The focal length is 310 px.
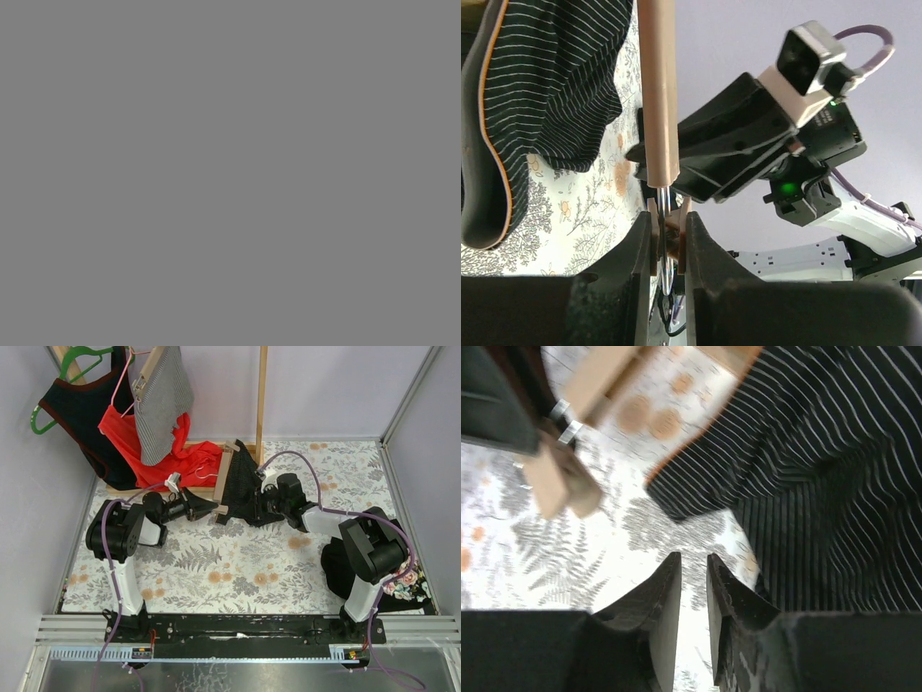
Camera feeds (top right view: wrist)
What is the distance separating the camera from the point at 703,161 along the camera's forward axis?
245 millimetres

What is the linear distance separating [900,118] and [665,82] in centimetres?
86.5

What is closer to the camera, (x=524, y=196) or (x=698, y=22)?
(x=524, y=196)

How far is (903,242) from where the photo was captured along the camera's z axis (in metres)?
0.458

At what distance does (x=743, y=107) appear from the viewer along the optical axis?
0.255m

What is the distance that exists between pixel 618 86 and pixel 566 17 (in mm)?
272

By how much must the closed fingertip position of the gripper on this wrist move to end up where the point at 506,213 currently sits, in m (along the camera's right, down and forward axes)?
(-0.084, 0.000, 0.004)

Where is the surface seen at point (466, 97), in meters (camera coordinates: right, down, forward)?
(-0.096, -0.032, 0.126)

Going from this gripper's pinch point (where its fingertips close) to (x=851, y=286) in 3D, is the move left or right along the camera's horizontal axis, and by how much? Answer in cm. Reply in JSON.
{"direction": "right", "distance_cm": 2.8}

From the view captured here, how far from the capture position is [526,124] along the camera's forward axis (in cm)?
17.4

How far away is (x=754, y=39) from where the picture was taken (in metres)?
0.753

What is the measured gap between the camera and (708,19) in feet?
2.432

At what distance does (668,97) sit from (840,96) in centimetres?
18.1

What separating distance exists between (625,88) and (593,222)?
0.247m

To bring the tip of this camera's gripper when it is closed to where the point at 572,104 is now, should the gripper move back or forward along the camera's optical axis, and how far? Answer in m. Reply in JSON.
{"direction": "forward", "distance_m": 0.101}

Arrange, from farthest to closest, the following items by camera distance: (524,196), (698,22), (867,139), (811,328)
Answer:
1. (867,139)
2. (698,22)
3. (524,196)
4. (811,328)

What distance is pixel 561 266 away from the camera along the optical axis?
0.839 feet

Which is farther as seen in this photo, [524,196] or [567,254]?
[567,254]

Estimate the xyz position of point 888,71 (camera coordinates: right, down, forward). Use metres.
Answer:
(0.467, -0.243, 0.759)

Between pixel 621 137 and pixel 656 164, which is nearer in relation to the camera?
pixel 656 164

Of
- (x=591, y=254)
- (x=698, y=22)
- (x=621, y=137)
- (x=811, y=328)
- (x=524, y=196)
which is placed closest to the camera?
(x=811, y=328)

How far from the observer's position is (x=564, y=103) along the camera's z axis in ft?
0.762

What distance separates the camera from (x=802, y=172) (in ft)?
1.154

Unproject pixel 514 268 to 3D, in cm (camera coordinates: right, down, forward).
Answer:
(-11.9, 6.4, 20.0)

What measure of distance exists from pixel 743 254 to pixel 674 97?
0.536 meters

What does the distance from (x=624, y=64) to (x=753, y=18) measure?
39.9 centimetres

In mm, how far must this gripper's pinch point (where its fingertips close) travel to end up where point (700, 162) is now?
101
